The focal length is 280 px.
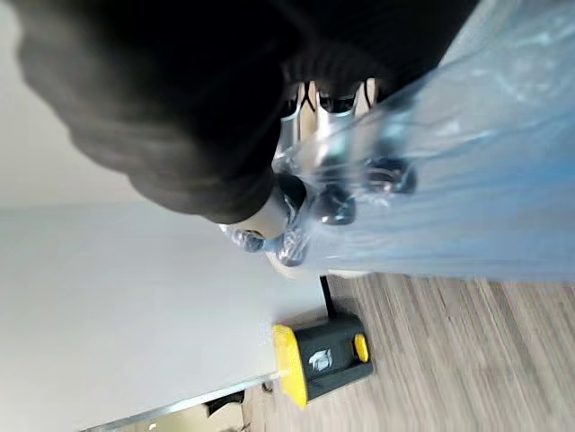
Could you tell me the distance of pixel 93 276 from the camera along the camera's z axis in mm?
1314

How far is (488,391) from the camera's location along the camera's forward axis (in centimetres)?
79.3

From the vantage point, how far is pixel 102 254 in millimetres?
1358

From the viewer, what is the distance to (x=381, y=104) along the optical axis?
0.09m

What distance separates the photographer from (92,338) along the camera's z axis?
4.049 feet

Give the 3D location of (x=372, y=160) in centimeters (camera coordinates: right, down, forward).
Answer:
(3.8, -2.7, 11.2)

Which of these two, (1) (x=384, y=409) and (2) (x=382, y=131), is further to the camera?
(1) (x=384, y=409)

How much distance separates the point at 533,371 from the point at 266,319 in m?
1.09

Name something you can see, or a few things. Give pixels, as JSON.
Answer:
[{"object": "translucent blue plastic garbage bag", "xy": [467, 180]}, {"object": "yellow lid", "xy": [290, 365]}]

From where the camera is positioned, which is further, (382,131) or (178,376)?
(178,376)

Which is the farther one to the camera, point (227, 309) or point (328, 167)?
point (227, 309)

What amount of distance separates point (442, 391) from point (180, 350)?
1102mm

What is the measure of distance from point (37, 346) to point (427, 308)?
1.53m

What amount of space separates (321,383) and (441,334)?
0.57 metres

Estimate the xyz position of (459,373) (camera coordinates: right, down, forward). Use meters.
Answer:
(0.564, 0.443, 0.876)

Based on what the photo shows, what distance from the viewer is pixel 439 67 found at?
0.07m

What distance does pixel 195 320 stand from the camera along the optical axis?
1.43m

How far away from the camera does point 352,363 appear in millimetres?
1314
